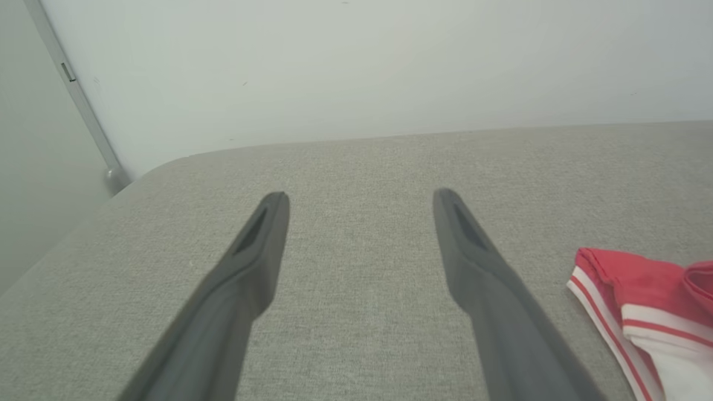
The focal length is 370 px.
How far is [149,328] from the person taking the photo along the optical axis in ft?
0.885

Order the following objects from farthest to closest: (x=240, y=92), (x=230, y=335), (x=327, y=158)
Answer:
(x=240, y=92) > (x=327, y=158) > (x=230, y=335)

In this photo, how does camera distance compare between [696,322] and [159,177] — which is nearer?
[696,322]

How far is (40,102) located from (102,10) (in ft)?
0.674

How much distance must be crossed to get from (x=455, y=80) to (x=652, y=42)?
32.7 cm

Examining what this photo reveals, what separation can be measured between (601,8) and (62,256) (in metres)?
0.793

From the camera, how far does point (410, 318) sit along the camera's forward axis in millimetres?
242

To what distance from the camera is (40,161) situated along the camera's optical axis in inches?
26.65

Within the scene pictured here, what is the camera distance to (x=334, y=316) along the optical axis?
0.827 feet

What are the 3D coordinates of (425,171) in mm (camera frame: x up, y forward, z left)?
(32, 391, -76)

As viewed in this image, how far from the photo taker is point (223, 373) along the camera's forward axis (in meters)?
0.068

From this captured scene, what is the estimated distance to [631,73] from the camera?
574 mm

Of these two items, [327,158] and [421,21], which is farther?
[421,21]

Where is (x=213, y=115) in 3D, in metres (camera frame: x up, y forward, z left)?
(0.174, 0.746, 0.290)

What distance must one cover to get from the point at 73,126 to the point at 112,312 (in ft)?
2.097

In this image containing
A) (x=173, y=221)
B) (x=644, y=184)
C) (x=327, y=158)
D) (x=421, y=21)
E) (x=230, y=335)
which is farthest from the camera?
(x=421, y=21)

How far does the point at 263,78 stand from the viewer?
682 millimetres

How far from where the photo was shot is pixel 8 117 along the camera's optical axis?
615 millimetres

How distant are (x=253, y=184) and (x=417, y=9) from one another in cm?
39.6

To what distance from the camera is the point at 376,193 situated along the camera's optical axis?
0.369m

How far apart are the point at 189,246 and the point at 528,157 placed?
14.02 inches

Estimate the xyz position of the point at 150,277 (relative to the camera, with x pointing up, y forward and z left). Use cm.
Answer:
(-6.4, 31.5, 17.2)

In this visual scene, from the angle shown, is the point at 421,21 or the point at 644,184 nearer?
the point at 644,184
